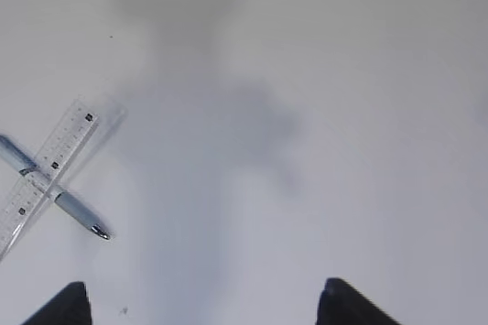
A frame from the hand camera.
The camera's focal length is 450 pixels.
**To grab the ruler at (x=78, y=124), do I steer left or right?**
left

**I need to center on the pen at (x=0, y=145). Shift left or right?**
left

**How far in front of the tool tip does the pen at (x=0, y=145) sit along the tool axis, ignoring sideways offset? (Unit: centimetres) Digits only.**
27.5

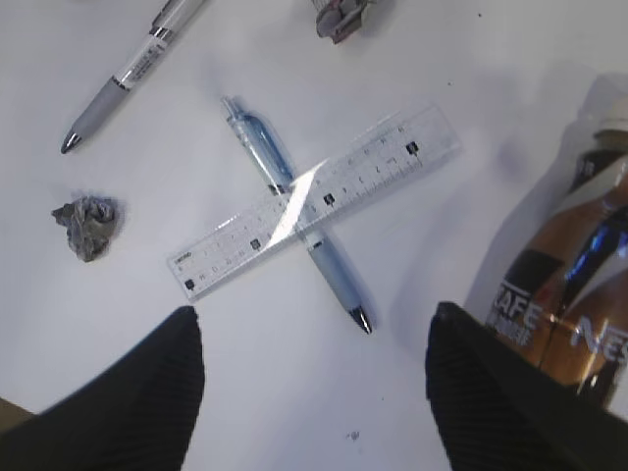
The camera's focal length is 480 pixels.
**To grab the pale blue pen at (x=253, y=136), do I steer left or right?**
left

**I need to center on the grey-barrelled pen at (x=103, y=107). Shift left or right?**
left

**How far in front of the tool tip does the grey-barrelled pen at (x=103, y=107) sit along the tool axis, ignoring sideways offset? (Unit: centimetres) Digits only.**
18.0

